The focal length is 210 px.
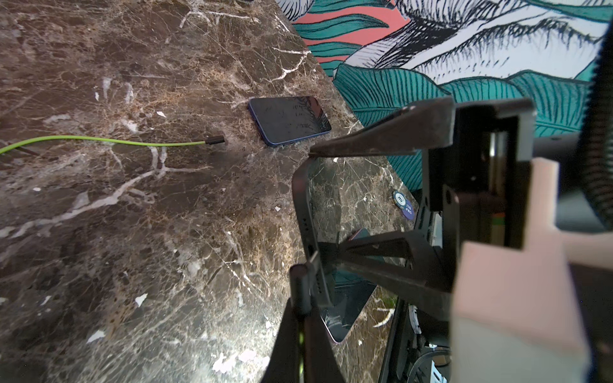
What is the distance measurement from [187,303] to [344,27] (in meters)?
0.555

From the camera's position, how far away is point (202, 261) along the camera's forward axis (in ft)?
0.646

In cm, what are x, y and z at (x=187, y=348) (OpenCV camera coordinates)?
(-8.9, 12.0, 16.9)

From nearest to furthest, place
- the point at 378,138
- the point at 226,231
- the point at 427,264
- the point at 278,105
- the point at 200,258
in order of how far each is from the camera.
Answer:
the point at 378,138, the point at 427,264, the point at 200,258, the point at 226,231, the point at 278,105

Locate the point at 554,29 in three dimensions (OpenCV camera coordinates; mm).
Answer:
(391, -224, 331)

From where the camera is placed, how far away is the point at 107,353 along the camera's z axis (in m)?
0.144

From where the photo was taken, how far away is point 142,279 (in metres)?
0.168

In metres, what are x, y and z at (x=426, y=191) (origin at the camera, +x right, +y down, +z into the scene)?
(0.090, 0.004, 0.155)

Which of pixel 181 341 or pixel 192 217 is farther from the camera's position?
pixel 192 217

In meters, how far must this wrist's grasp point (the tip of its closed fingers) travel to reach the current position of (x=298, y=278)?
0.030

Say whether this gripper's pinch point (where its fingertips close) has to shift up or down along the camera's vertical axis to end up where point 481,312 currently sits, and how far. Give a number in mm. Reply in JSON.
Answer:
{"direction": "up", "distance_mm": 25}

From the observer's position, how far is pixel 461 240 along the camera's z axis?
105 mm

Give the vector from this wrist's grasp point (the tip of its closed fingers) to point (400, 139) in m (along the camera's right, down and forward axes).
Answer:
(0.049, -0.071, 0.010)

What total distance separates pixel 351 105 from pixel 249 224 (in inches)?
17.05

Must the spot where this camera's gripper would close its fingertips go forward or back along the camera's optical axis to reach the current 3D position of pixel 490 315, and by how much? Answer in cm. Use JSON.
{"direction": "back", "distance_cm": 5.1}

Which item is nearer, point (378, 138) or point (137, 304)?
point (378, 138)

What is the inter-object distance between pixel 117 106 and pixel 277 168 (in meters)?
0.174

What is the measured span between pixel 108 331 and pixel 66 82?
7.68 inches

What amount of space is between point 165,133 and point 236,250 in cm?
13.3

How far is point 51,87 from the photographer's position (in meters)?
0.178

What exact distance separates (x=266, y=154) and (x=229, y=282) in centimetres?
15.3

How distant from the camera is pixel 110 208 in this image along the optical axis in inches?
6.79

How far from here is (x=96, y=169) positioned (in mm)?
176

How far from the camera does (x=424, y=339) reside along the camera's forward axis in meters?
0.321

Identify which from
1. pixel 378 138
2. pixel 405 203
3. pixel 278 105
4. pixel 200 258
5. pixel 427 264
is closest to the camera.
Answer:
pixel 378 138

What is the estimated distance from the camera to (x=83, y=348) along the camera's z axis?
5.45 inches

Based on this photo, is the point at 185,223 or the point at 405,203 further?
the point at 405,203
